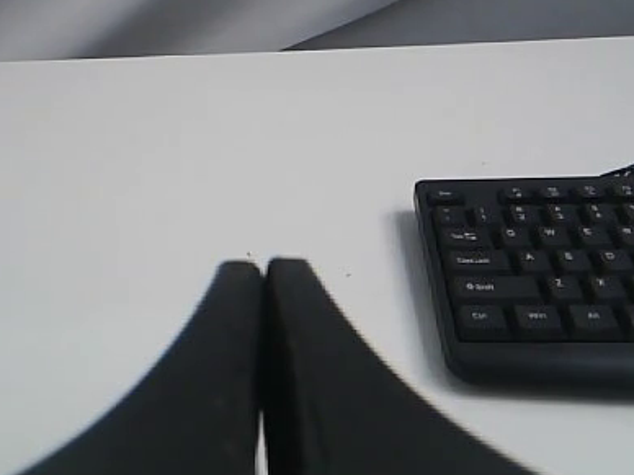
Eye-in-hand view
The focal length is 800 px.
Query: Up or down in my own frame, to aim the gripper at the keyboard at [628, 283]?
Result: Down
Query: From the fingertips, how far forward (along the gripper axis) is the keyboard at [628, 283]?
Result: ~22.7 centimetres
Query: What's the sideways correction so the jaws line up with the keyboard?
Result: Right: 17.0 centimetres
